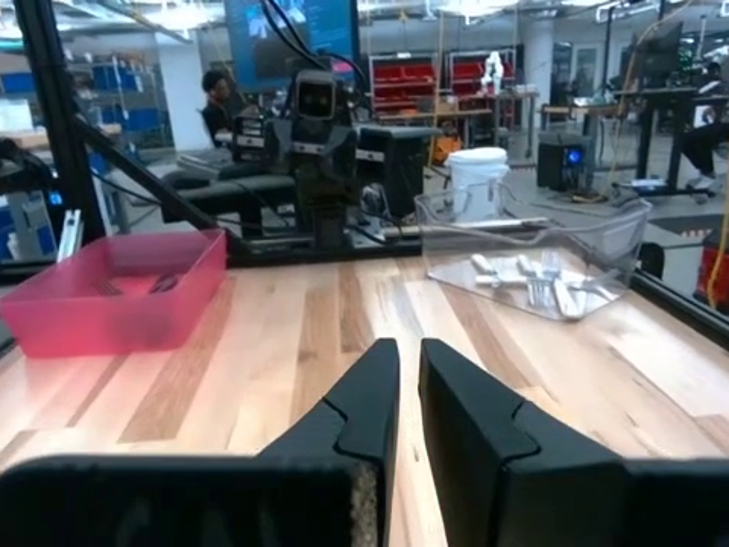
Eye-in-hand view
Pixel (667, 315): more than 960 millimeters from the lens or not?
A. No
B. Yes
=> A
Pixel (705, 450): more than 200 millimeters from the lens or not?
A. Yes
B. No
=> A
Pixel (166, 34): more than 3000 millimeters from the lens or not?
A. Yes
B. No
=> A
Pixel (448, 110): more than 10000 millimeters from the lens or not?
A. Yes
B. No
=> B
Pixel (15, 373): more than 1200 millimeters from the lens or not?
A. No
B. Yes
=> A
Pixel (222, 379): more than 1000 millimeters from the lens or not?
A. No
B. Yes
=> A
